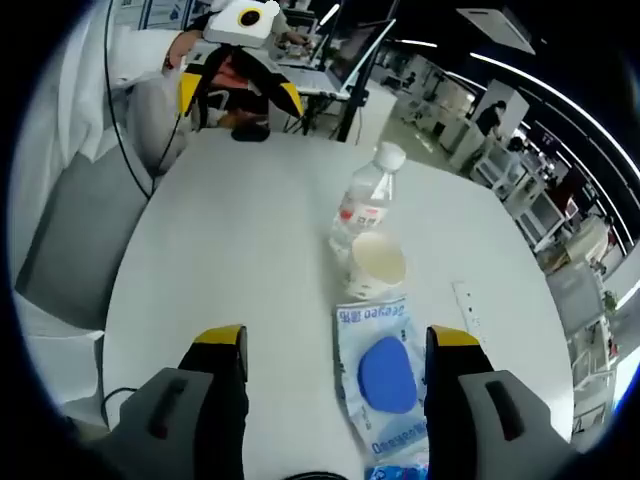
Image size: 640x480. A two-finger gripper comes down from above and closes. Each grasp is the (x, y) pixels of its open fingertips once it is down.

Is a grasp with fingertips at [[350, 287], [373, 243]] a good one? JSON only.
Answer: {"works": false, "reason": "blocked"}

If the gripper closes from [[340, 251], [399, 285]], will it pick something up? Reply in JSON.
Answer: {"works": true}

